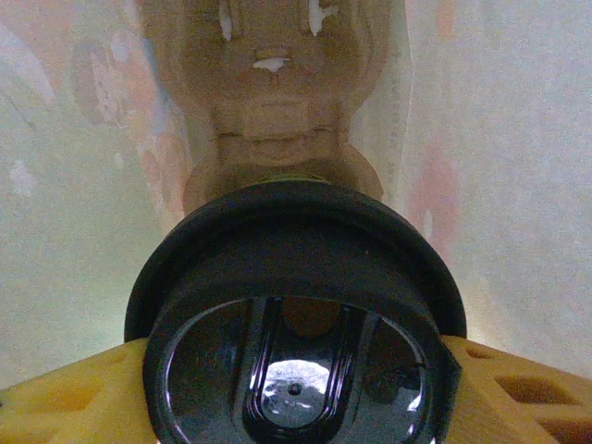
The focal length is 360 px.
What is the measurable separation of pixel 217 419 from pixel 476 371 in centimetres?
5.8

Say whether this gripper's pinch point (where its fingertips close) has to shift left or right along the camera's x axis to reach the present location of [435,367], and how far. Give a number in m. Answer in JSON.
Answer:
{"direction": "right", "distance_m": 0.030}

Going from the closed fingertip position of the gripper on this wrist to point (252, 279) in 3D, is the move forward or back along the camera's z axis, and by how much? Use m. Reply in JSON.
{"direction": "back", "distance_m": 0.023}

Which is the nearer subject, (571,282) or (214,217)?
(214,217)

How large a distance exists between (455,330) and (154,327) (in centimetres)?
7.6

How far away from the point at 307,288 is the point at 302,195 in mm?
24

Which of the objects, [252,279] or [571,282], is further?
[571,282]

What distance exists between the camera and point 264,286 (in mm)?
69

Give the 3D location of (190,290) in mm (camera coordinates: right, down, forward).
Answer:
(-21, 14, 73)

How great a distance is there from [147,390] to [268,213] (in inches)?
1.90

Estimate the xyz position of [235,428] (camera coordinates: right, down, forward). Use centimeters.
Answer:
(-1.3, 4.9, 8.5)

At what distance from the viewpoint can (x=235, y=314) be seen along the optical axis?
0.256 ft

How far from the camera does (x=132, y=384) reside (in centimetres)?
7.4

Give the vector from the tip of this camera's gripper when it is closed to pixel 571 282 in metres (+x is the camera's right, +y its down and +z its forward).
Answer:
(0.201, 0.008, 0.168)

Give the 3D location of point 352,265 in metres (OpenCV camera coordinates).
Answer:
(0.013, 0.009, 0.076)

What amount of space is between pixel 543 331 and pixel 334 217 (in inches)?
11.14

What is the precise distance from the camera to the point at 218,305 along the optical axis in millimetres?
72

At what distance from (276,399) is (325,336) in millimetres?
20

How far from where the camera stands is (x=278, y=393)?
85mm

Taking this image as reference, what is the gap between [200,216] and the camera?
0.284 feet

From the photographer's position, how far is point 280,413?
8.6 centimetres

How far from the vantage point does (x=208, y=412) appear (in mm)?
83

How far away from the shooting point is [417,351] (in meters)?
0.077

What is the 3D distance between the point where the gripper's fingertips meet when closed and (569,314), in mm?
279

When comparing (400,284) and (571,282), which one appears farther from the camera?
(571,282)
